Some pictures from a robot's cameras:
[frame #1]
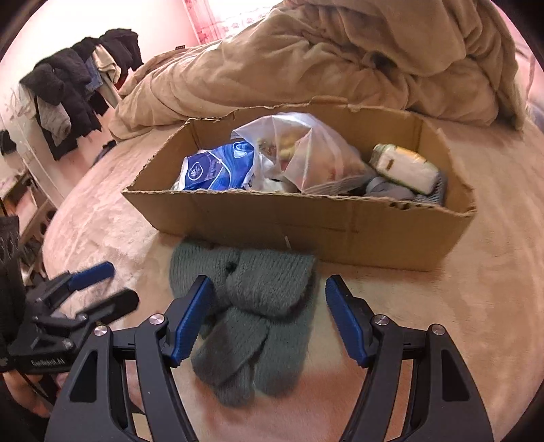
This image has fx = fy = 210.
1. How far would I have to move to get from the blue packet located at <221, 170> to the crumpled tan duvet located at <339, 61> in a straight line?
30.2 centimetres
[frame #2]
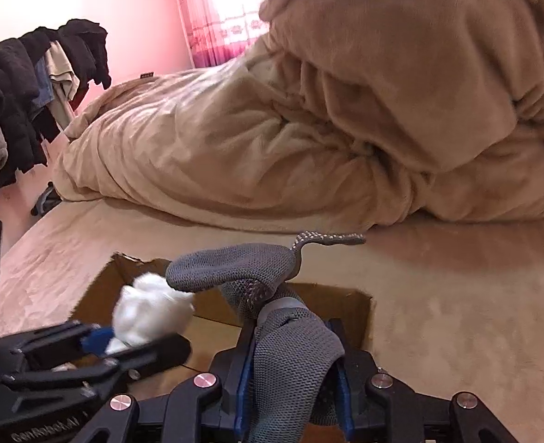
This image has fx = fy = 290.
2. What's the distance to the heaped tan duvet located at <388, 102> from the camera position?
22.8 centimetres
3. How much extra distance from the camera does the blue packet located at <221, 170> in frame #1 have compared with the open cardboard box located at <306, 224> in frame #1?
3.9 centimetres
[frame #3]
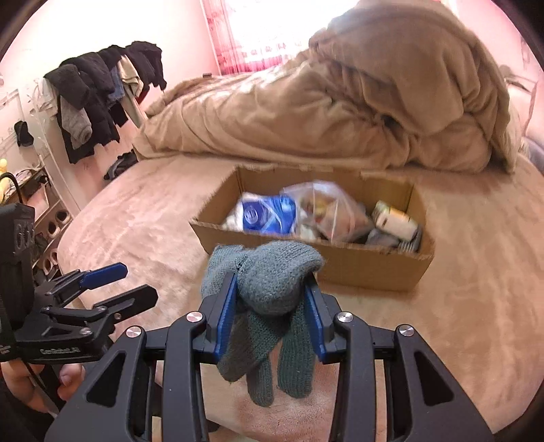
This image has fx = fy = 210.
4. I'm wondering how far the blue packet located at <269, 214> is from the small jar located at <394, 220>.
13.7 centimetres
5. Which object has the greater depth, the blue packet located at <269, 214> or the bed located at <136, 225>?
the bed
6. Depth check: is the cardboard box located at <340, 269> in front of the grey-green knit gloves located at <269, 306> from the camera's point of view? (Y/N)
N
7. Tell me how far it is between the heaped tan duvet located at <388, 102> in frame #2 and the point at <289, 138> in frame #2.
13.8 centimetres
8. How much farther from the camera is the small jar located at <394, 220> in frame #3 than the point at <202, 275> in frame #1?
8.2 centimetres
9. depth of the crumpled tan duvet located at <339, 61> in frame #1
26.1 centimetres
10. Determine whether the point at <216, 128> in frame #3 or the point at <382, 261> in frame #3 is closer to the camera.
the point at <382, 261> in frame #3
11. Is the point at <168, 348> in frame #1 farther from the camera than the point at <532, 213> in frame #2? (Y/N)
N
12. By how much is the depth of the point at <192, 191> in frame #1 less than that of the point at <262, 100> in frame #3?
28.7 centimetres
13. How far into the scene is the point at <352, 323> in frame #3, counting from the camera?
6.9 centimetres
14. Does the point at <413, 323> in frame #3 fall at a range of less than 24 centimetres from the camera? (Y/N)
Y
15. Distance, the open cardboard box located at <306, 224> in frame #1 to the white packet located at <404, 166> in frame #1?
8.3 centimetres
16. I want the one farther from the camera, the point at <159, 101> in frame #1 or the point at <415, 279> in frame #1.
the point at <159, 101> in frame #1
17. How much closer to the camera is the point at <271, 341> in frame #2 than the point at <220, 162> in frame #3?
41.5 centimetres
